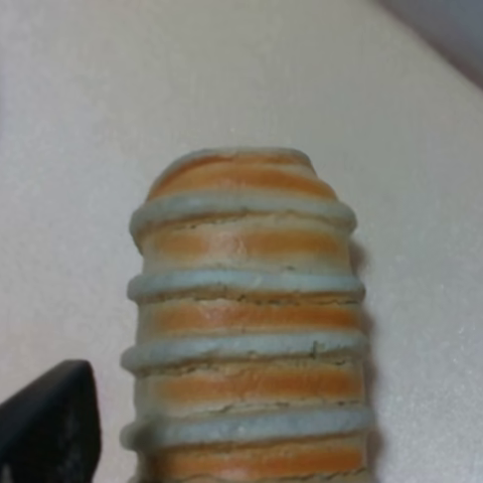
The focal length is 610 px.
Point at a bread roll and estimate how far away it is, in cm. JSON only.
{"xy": [244, 361], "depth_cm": 14.1}
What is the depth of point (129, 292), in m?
0.16
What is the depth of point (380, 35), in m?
0.22
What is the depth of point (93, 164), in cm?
19.6
